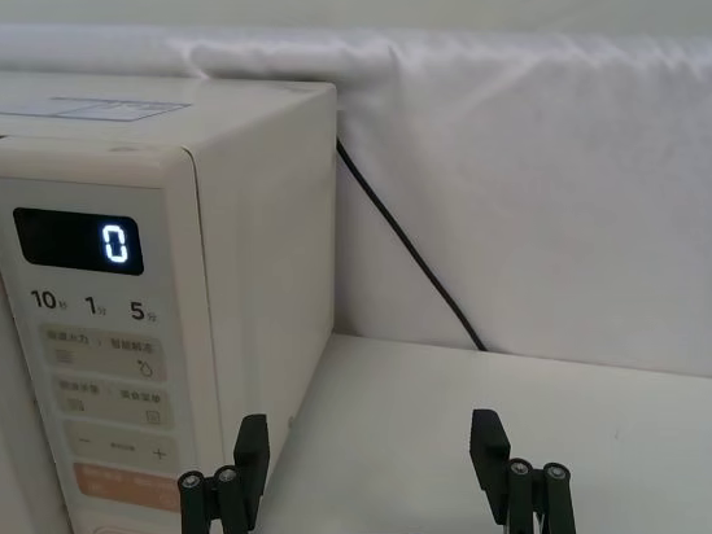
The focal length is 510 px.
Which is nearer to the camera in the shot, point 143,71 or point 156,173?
point 156,173

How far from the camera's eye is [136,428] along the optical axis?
0.23 metres

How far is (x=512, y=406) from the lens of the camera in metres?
0.45

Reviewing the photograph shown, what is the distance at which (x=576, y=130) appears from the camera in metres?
0.41

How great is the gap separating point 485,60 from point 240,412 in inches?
12.73

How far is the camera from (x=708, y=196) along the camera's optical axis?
0.42m

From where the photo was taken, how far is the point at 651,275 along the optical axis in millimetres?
456

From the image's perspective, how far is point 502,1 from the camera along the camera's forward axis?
492 mm

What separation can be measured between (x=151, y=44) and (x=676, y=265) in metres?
0.51

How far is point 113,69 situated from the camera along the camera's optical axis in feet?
1.52

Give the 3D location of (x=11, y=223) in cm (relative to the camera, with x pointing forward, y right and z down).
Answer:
(19.7, -13.5, -1.7)

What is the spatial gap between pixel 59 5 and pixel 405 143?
1.446 feet

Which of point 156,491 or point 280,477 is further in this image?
point 280,477

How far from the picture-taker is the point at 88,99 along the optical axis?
0.30 metres

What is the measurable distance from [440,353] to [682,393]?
22.3 centimetres

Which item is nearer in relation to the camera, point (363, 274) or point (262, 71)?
point (262, 71)

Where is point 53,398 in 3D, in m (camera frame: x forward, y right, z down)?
(0.233, -0.139, 0.061)

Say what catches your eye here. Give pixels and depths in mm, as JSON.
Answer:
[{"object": "display", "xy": [79, 241], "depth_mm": 194}]
